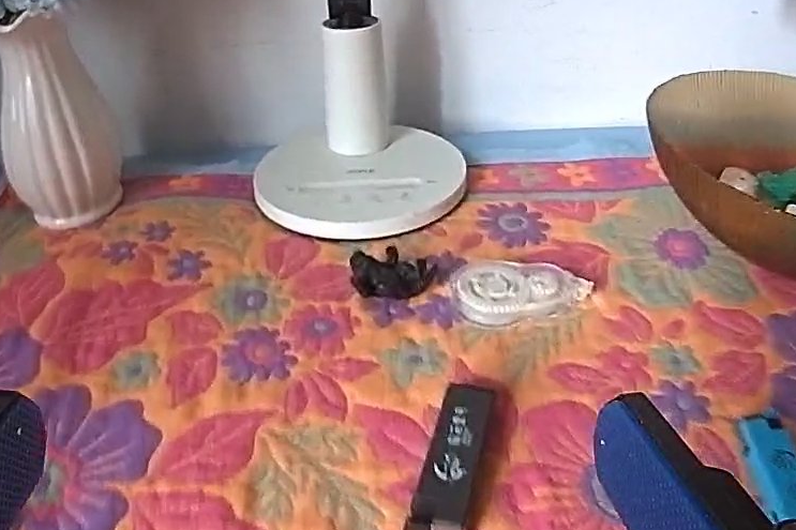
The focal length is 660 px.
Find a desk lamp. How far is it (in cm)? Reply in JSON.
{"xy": [361, 178], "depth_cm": 47.3}
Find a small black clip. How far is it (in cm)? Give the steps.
Position in the image: (388, 271)
Endpoints: (349, 273), (440, 273)
Size in the image = 440 − 349 = 91 px
Real size ≈ 5.3 cm
Distance from the camera = focal length × real size ÷ size in the image = 660 × 5.3 ÷ 91 = 38.4 cm
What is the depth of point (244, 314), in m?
0.374
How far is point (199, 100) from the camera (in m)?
0.589
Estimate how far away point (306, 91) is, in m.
0.580
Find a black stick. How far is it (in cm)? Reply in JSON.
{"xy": [452, 462], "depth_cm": 25.2}
